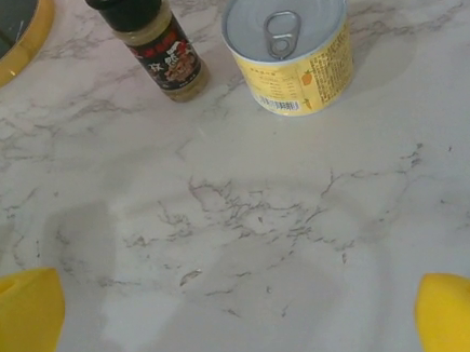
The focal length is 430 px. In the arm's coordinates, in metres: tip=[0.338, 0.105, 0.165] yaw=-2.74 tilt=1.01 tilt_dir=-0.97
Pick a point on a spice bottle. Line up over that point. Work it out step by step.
Spice bottle: pixel (147, 29)
Going straight down, the gripper lands at: (330, 347)
Gap right in the picture ≈ -0.080 m
Gap up in the picture ≈ 0.167 m
Picture right, in the arm's axes = (cos(yaw), sin(yaw)) = (cos(-2.74), sin(-2.74)) = (-0.920, -0.391)
Picture up, in the arm's axes = (-sin(yaw), cos(yaw)) = (0.391, -0.920)
Move = gap right · picture right + gap up · picture up = -0.080 · (-0.920, -0.391) + 0.167 · (0.391, -0.920) = (0.139, -0.122) m
Target = tip + move = (0.338, 0.105) + (0.139, -0.122) = (0.477, -0.017) m
Distance to move = √(0.139² + (-0.122)²) = 0.185 m
Lined up to begin with (within 0.02 m)? 0.185 ≥ 0.02, so no
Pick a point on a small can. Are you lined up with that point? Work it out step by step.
Small can: pixel (290, 40)
Going straight down, the gripper lands at: (330, 347)
Gap right in the picture ≈ 0.002 m
Gap up in the picture ≈ 0.150 m
Picture right, in the arm's axes = (cos(yaw), sin(yaw)) = (cos(-2.74), sin(-2.74)) = (-0.920, -0.391)
Picture up, in the arm's axes = (-sin(yaw), cos(yaw)) = (0.391, -0.920)
Move = gap right · picture right + gap up · picture up = 0.002 · (-0.920, -0.391) + 0.150 · (0.391, -0.920) = (0.057, -0.139) m
Target = tip + move = (0.338, 0.105) + (0.057, -0.139) = (0.395, -0.034) m
Distance to move = √(0.057² + (-0.139)²) = 0.150 m
Lined up (within 0.02 m)? 0.150 ≥ 0.02, so no
